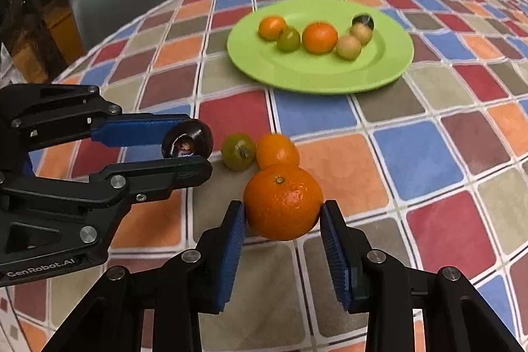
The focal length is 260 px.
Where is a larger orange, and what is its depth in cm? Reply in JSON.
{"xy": [282, 197], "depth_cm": 10.9}
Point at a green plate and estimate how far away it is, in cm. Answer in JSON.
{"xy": [383, 60], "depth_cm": 25.6}
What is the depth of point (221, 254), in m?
0.079
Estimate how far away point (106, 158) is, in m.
0.215
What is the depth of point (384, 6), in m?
0.378
